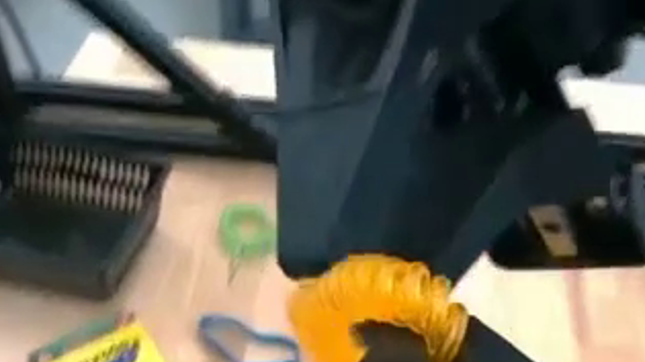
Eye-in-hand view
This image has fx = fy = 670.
From the camera, pixel (619, 303) is more distant than pixel (621, 207) by 34.0 centimeters.
The distance of pixel (68, 354) from pixel (113, 242) is about 10.5 centimeters.
Relative to pixel (113, 242), pixel (93, 91) is further back by 11.5 centimeters.
Relative to the camera, pixel (560, 342) sits at a depth of 46.5 centimeters.
